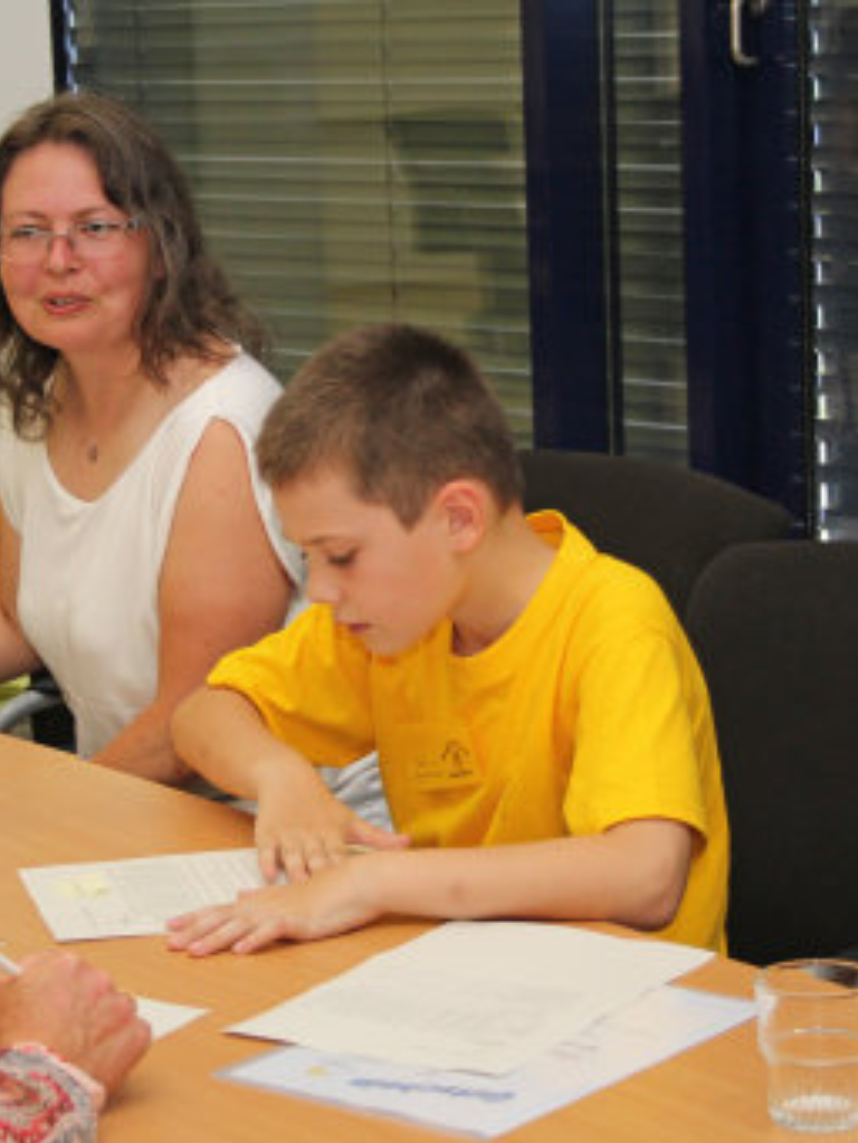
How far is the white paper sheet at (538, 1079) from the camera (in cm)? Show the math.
Edge pixels: (240, 1083), (750, 1002)
Actual size ≈ 37.3 cm
Size in the image = √((750 - 240)² + (1083 - 1002)²) = 516 px
Focal length ≈ 2290 px
Distance from the camera = focal length × actual size / size in the image = 2290 × 37.3 / 516 = 165.5 cm
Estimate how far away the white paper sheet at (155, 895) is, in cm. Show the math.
Edge pixels: (33, 905), (263, 883)
Actual size ≈ 21.1 cm
Size in the image = √((263 - 33)² + (905 - 883)²) = 231 px
Distance from the camera = focal length × actual size / size in the image = 2290 × 21.1 / 231 = 209.2 cm
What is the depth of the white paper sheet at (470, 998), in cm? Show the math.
Edge pixels: (231, 1031), (711, 955)
Actual size ≈ 37.9 cm
Size in the image = √((711 - 231)² + (1031 - 955)²) = 486 px
Distance from the camera = focal length × actual size / size in the image = 2290 × 37.9 / 486 = 178.6 cm
